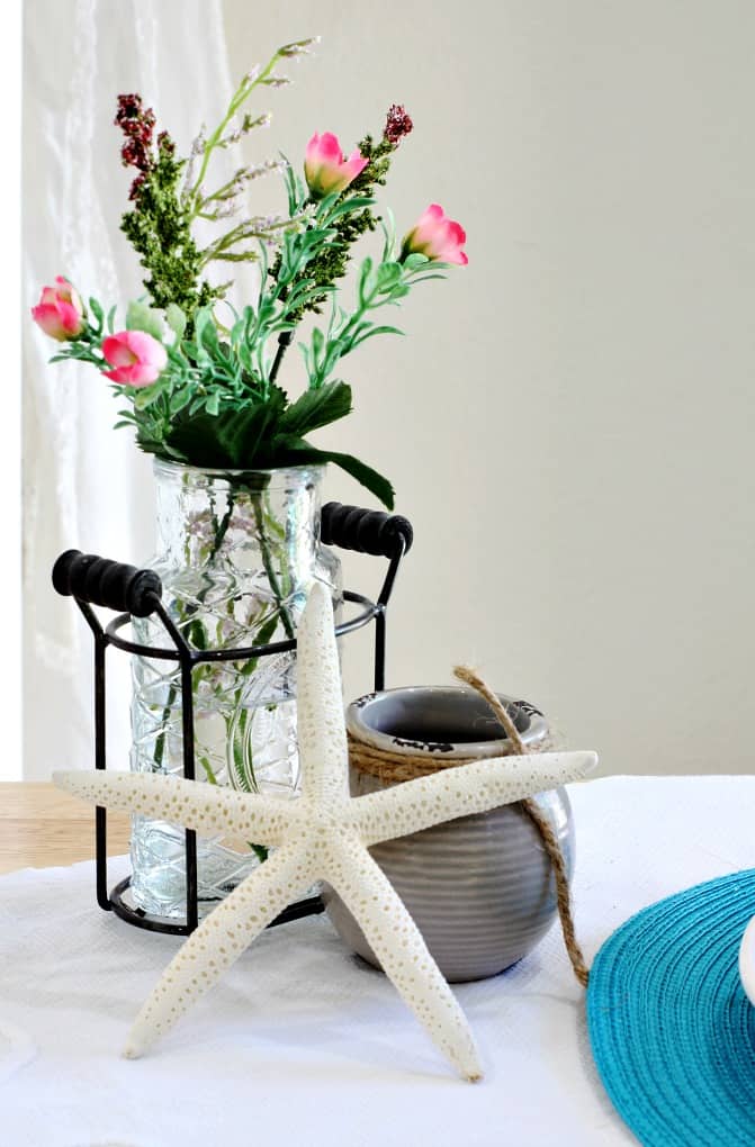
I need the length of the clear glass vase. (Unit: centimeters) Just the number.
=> 20.5
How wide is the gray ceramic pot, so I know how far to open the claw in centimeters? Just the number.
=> 10.8
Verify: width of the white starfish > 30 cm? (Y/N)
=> N.
